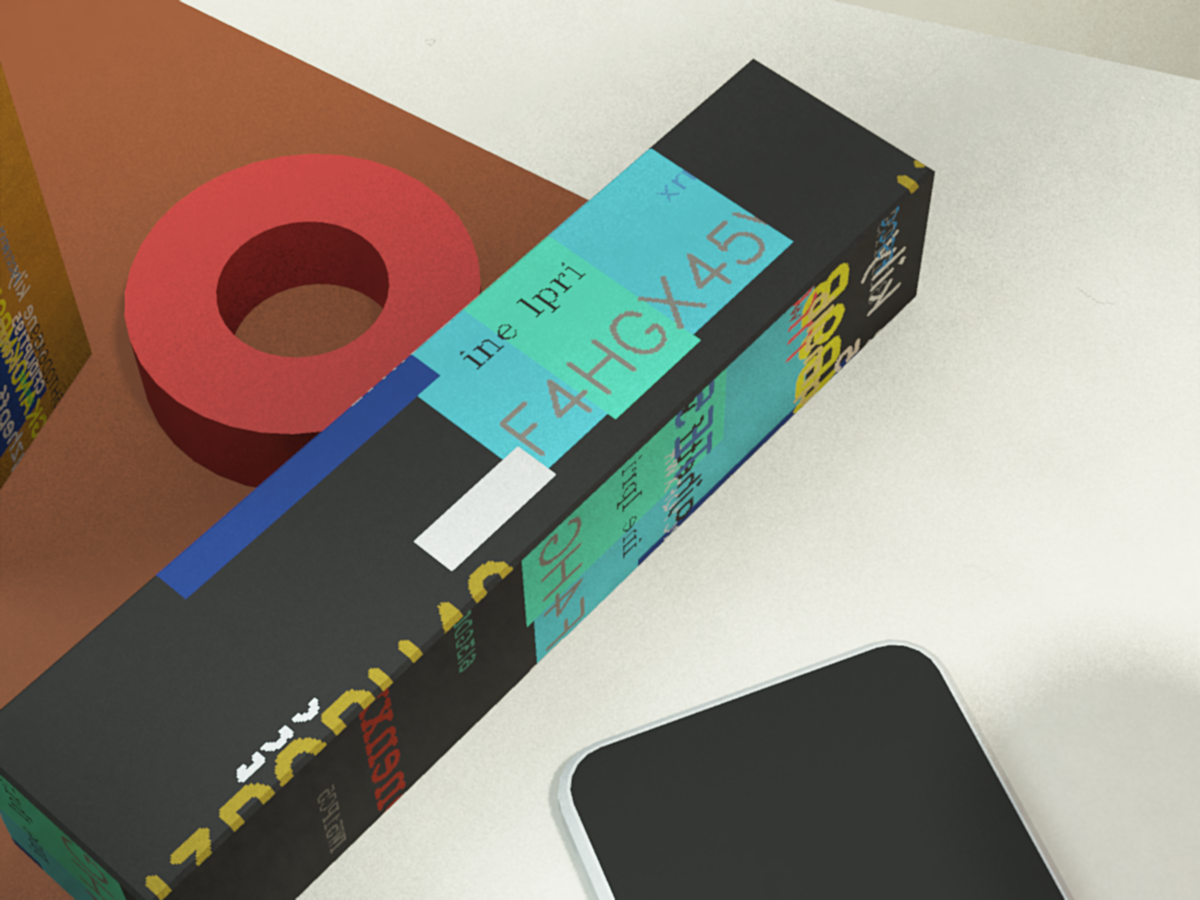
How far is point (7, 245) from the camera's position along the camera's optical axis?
41.6cm

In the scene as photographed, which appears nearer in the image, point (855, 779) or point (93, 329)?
point (855, 779)

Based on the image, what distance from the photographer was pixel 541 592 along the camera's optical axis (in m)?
0.40

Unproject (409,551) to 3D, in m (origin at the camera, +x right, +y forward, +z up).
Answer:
(-0.031, 0.389, -0.016)

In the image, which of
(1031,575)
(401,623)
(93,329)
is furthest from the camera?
(93,329)

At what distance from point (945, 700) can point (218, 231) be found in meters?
0.16

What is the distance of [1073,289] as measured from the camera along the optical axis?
0.47 meters

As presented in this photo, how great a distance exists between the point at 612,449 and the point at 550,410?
0.043ft

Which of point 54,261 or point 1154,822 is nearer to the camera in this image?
point 1154,822

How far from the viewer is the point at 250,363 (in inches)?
17.13

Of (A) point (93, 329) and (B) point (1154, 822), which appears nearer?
(B) point (1154, 822)

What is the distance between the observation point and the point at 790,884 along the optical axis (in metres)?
0.39

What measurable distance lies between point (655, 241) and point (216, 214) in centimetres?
8.8

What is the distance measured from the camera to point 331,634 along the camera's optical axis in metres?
0.38

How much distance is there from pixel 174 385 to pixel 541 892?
113mm

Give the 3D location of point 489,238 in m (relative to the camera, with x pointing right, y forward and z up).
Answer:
(-0.022, 0.475, 0.042)

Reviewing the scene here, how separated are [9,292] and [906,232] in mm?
161

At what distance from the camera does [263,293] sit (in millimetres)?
466

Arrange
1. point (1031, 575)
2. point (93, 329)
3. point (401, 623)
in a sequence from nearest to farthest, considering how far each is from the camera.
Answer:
point (401, 623) < point (1031, 575) < point (93, 329)

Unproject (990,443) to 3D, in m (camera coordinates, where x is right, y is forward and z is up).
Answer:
(0.072, 0.447, 0.001)

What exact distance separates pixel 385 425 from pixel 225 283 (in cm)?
6.4

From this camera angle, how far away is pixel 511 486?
15.60 inches

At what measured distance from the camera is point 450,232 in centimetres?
45.2
